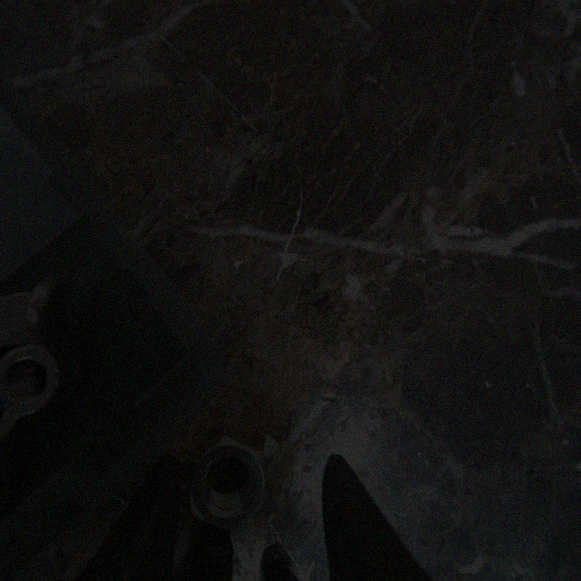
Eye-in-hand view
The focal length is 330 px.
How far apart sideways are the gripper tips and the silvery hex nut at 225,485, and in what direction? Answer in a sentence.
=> It's 0.3 in left.
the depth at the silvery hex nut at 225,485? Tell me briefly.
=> Approximately 4.4 in.
